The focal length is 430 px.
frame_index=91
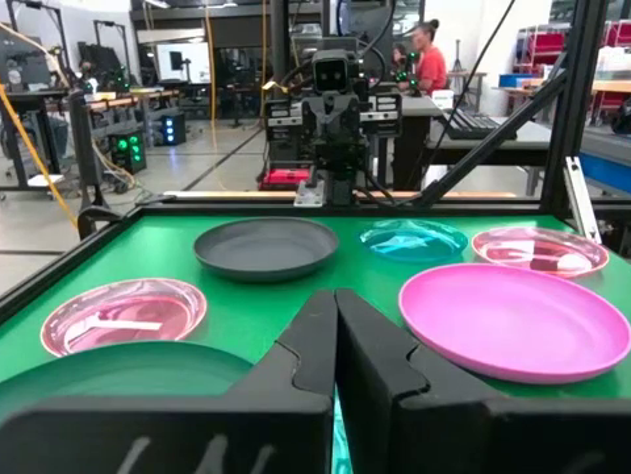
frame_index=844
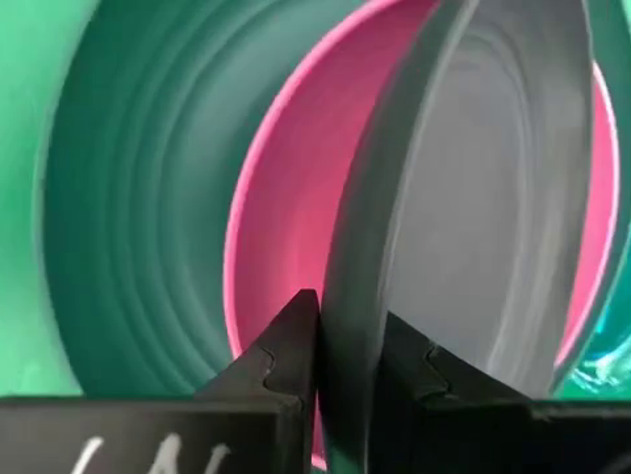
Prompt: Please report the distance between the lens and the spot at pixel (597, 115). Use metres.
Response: 0.19 m

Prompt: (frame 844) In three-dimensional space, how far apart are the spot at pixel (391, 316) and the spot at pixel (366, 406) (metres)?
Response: 0.02 m

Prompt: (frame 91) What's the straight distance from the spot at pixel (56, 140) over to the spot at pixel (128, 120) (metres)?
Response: 1.04 m

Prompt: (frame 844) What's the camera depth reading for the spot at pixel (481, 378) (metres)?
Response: 0.06 m

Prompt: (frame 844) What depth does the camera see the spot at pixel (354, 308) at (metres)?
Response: 0.08 m

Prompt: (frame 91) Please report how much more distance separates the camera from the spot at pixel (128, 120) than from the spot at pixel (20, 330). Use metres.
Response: 4.87 m

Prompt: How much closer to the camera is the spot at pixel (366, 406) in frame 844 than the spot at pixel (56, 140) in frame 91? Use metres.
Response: 4.36 m

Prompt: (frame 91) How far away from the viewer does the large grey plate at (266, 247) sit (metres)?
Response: 0.61 m

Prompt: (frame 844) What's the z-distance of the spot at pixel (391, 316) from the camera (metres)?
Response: 0.09 m

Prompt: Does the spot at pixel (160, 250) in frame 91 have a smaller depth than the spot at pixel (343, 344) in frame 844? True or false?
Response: False

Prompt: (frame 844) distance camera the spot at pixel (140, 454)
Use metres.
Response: 0.04 m

